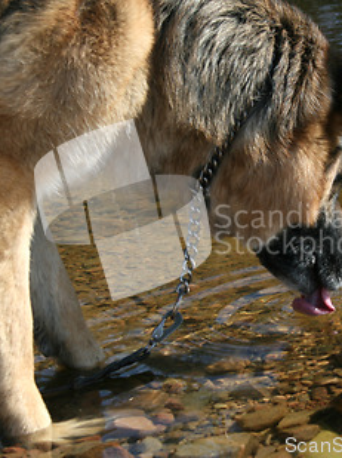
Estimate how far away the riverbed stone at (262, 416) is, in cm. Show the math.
Endpoints: (237, 426), (287, 409)
Actual span ~ 20.7 cm
Apparent span = sqrt((287 - 237)**2 + (426 - 409)**2) = 53 px
Focal length ~ 770 px
Distance from the camera = focal length * actual span / apparent span = 770 * 20.7 / 53 = 300.7 cm
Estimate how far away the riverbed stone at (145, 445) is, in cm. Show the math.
Endpoints: (130, 446), (163, 446)
Actual span ~ 12.3 cm
Apparent span = 163 - 130 = 33 px
Distance from the camera = focal length * actual span / apparent span = 770 * 12.3 / 33 = 287.0 cm
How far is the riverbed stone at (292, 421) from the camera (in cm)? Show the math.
Endpoints: (277, 424), (311, 415)
Actual span ~ 13.7 cm
Apparent span = sqrt((311 - 277)**2 + (424 - 415)**2) = 35 px
Distance from the camera = focal length * actual span / apparent span = 770 * 13.7 / 35 = 301.4 cm
